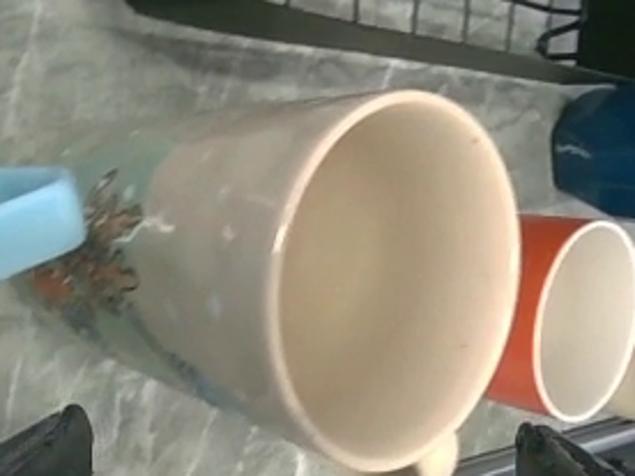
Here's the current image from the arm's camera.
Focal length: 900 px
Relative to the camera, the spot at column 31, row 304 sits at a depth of 30 cm.
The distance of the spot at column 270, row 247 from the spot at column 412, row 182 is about 8 cm.
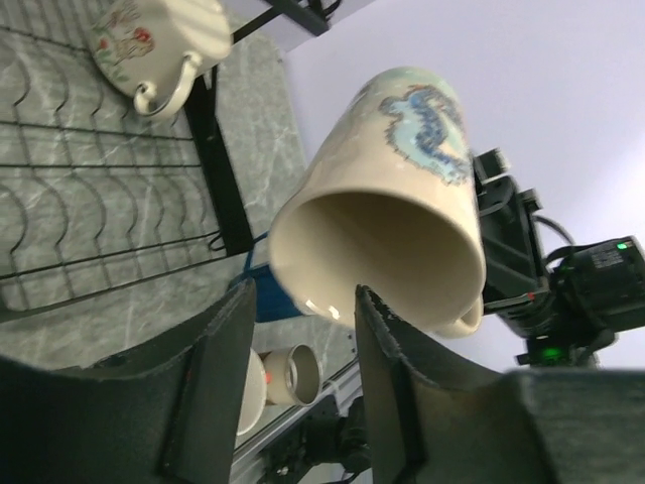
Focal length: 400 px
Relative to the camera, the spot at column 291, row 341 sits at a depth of 64 cm.
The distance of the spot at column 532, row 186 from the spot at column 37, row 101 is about 72 cm.
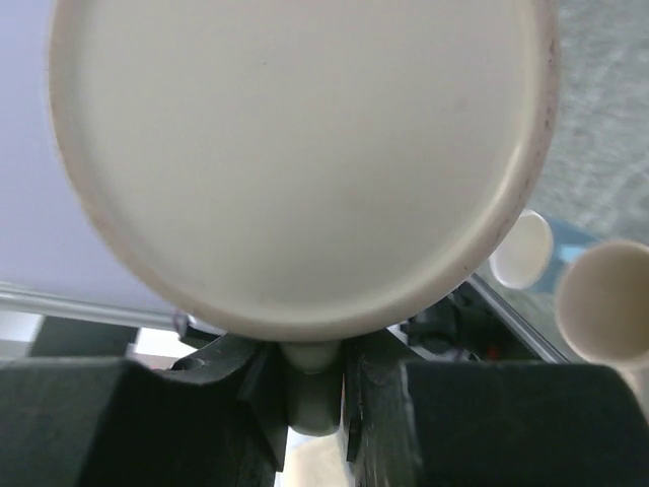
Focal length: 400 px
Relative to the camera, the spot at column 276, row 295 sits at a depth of 8 cm.
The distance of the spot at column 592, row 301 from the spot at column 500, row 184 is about 30 cm.
